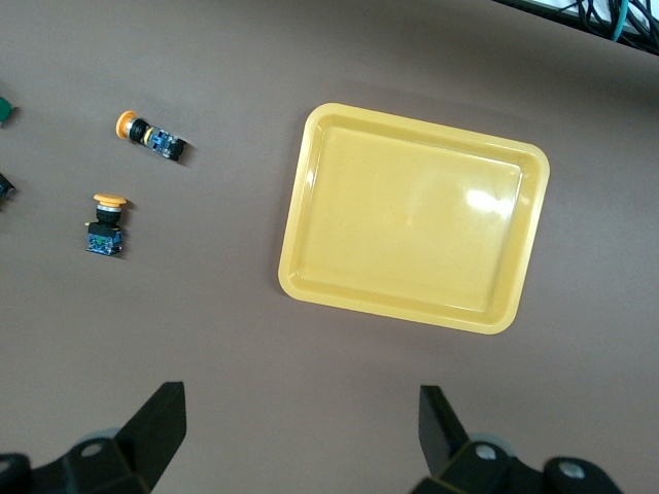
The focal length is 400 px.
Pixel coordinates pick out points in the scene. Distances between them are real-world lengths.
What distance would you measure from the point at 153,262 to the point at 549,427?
629 millimetres

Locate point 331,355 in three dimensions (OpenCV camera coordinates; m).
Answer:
(-0.002, 0.155, 0.575)

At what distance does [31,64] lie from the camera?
52.8 cm

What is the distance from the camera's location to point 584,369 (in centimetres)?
58.5

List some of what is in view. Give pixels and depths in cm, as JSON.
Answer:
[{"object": "yellow tray", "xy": [297, 243], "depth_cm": 53.9}]

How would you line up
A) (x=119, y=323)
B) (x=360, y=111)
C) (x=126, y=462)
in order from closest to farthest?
(x=126, y=462) → (x=360, y=111) → (x=119, y=323)

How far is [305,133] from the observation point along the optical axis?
517mm

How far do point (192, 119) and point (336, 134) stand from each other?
19.7 centimetres

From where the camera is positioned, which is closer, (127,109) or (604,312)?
(127,109)

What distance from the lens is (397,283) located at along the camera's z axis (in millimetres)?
567

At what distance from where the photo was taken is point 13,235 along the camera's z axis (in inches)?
21.65

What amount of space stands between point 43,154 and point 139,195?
13.9 cm

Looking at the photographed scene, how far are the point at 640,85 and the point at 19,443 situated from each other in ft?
3.356

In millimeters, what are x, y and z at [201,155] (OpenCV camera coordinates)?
(-179, -127, 546)

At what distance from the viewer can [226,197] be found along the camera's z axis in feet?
1.809

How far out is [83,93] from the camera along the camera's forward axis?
534mm

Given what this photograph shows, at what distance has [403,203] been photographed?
0.556 m

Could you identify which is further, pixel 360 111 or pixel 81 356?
pixel 81 356
